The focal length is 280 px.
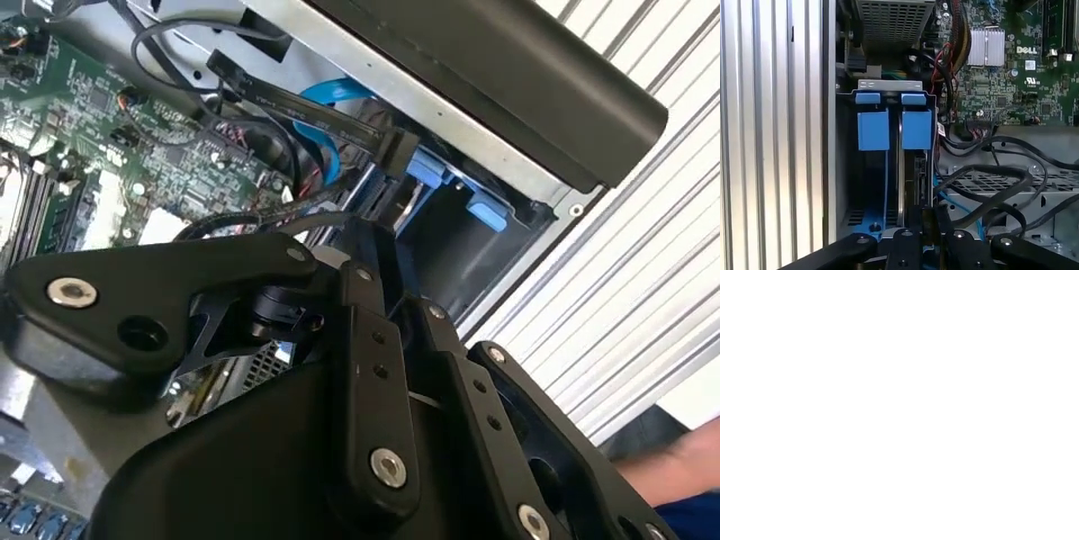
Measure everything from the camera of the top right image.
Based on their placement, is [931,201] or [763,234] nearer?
[931,201]

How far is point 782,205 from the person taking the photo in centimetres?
33.9

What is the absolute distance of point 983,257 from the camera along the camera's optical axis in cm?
8.8

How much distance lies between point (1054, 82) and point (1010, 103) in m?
0.063

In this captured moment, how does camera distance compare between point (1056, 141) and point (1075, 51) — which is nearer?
point (1075, 51)

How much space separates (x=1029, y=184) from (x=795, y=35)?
31.9 cm

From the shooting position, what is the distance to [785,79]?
33.5 centimetres

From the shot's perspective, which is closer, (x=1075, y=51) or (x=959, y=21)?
(x=959, y=21)

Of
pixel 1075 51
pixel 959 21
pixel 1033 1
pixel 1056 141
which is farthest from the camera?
pixel 1056 141

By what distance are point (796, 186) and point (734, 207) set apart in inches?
3.04

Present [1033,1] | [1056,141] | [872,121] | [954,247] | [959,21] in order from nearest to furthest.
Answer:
[954,247] → [872,121] → [959,21] → [1033,1] → [1056,141]

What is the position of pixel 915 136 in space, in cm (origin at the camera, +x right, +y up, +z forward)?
(1.1, -0.1, 18.9)

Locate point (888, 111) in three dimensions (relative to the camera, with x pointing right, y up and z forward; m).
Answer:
(-0.008, 0.017, 0.200)

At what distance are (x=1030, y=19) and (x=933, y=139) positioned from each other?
0.780ft

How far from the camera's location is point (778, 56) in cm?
33.3

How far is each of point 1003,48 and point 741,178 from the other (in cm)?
35.1

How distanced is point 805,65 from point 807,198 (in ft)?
0.538

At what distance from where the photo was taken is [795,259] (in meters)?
0.341

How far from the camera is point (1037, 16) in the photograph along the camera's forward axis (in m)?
0.327

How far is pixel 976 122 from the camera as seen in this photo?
0.325 metres

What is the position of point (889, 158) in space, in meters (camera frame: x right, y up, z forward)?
(-0.008, -0.018, 0.218)

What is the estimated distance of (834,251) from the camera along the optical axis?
0.095 meters

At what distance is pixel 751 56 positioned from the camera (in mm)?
329
